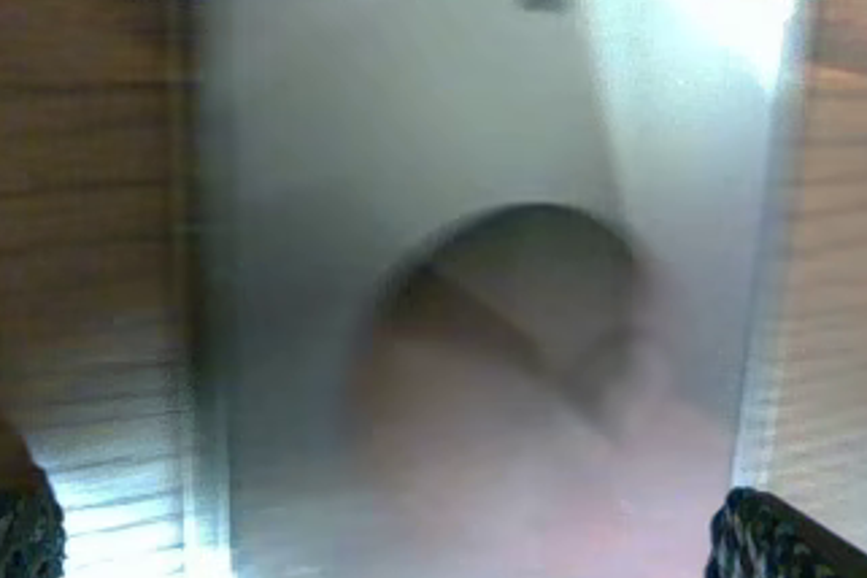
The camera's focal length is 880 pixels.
Question: Does the phone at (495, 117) lie closer than 25 millimeters to the tips of the claw?
1) Yes
2) No
Answer: 2)

